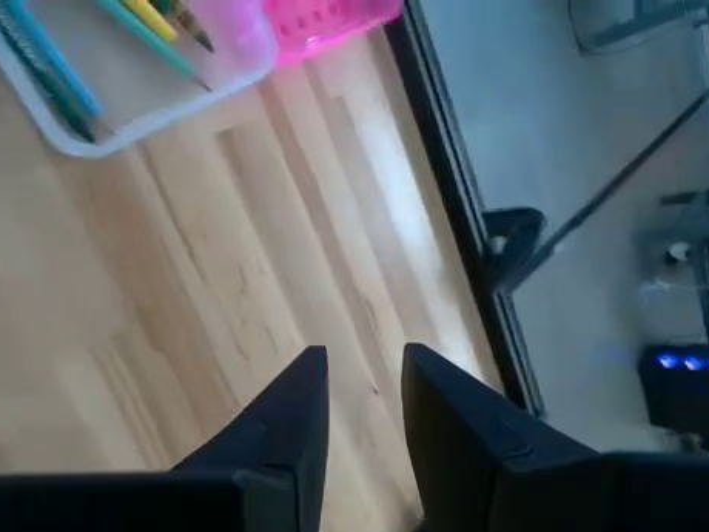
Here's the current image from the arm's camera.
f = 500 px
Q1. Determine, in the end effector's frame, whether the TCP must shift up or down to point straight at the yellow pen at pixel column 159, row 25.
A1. up

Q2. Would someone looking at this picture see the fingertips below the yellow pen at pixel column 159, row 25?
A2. yes

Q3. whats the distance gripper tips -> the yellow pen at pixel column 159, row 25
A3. roughly 238 mm

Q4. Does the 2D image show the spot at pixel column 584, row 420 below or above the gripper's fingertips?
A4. below

